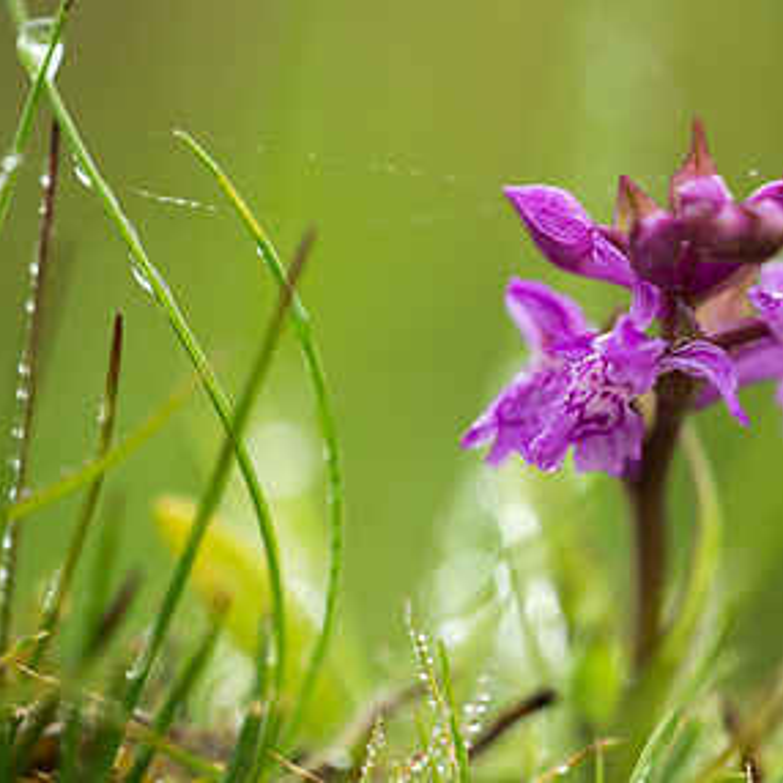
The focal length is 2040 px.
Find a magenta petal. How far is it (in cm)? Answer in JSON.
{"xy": [568, 234], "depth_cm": 14.9}
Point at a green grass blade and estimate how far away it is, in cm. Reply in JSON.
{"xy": [212, 390], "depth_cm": 13.8}
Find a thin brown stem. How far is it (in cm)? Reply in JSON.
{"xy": [655, 491], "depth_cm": 17.0}
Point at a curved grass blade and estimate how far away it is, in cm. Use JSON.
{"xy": [324, 422], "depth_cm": 14.0}
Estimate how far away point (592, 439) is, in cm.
15.7
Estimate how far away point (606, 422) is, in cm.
15.4
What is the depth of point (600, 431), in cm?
15.5
